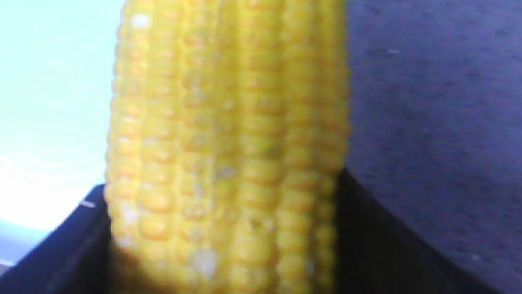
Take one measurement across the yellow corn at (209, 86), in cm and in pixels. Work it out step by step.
Physical span ≈ 4.1 cm
Edge pixels: (113, 86), (347, 86)
Span in pixels = 347 − 113 = 234 px
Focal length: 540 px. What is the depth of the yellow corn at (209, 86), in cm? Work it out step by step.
Distance from the camera = focal length × physical span ÷ span in pixels = 540 × 4.1 ÷ 234 = 9.5 cm
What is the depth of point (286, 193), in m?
0.084
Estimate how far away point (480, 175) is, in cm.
26.7
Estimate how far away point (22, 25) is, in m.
0.301
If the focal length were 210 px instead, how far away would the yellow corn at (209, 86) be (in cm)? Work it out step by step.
Distance from the camera = focal length × physical span ÷ span in pixels = 210 × 4.1 ÷ 234 = 3.7 cm
